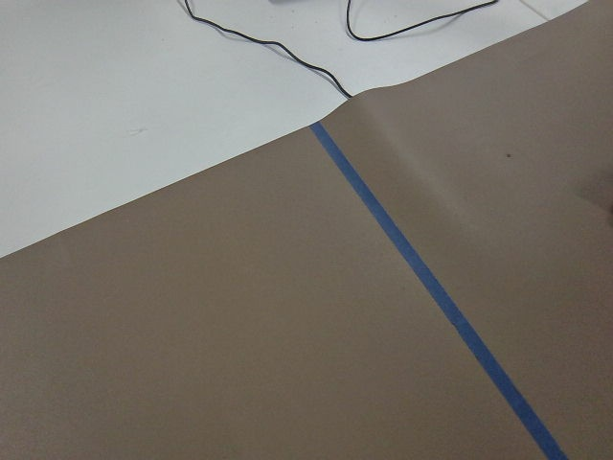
the spot at pixel x=29, y=322 camera depth	329 mm.
the spot at pixel x=305, y=111 observed depth	560 mm.
estimated depth of the spot at pixel x=316, y=270	329 mm.
camera-to-spot at pixel x=250, y=192 distance	371 mm.
